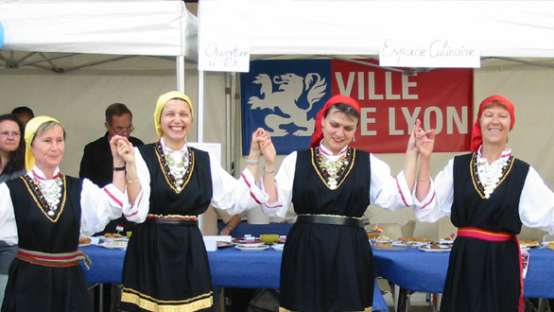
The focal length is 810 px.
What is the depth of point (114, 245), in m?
5.41
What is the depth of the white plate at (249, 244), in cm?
562.1
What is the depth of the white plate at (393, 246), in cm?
565.6
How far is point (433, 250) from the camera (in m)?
5.47
